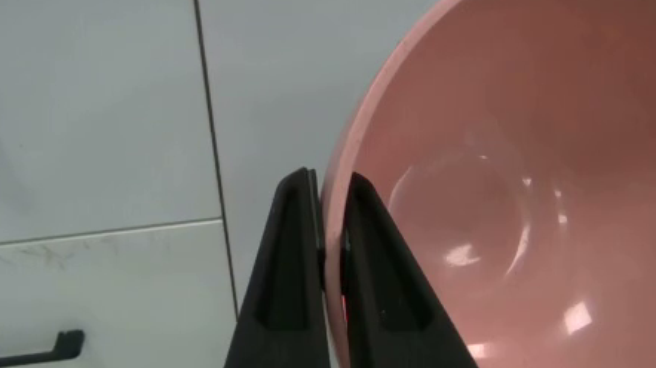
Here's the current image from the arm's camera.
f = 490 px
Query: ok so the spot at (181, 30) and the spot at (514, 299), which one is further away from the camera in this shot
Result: The spot at (181, 30).
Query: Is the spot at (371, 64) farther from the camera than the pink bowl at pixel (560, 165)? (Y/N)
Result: Y.
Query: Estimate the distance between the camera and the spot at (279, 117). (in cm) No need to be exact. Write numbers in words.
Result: Thirty-three centimetres.
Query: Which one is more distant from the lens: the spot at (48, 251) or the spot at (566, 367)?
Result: The spot at (48, 251).
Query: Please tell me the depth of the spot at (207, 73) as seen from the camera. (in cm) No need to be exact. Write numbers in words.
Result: Thirty centimetres.
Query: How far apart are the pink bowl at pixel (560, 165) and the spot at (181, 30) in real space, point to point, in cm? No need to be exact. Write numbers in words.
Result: Twenty-one centimetres.
